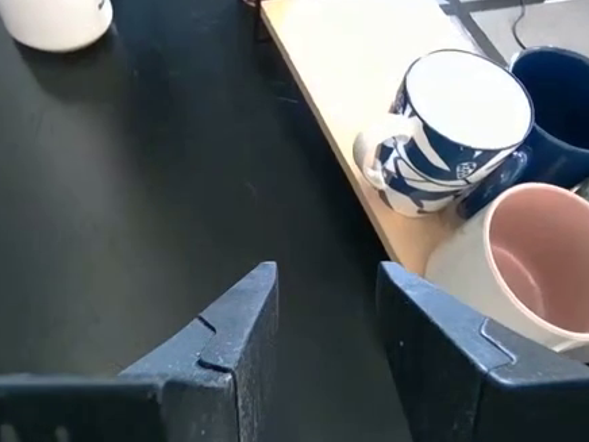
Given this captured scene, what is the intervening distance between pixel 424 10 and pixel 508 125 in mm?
280

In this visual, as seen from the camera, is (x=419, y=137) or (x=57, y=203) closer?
(x=419, y=137)

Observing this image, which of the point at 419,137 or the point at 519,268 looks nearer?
the point at 419,137

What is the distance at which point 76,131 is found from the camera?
393mm

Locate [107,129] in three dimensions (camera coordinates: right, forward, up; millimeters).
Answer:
(-172, 399, 84)

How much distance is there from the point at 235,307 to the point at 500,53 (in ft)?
6.717

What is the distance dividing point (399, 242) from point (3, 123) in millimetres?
358

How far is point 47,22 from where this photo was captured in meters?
0.393

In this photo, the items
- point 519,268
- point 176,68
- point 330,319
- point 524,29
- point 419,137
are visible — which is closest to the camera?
point 419,137

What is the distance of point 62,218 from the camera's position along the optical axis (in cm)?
35.4

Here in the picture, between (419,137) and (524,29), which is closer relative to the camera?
(419,137)

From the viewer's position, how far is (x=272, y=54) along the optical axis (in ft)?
1.557

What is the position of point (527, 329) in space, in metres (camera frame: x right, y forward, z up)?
(0.125, 0.235, -0.058)

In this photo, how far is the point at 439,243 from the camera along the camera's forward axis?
1.029 feet

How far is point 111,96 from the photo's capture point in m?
0.417

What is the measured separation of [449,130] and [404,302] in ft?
0.619

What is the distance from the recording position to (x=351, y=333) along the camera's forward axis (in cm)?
34.6

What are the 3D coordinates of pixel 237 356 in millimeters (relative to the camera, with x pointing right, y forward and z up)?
(-8, 63, -19)

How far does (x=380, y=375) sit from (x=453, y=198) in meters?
0.144

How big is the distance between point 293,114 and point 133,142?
0.512 ft

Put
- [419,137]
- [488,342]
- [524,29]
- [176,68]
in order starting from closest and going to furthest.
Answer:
[488,342], [419,137], [176,68], [524,29]

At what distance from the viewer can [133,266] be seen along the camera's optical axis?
0.344 metres

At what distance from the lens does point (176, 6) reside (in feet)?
1.599
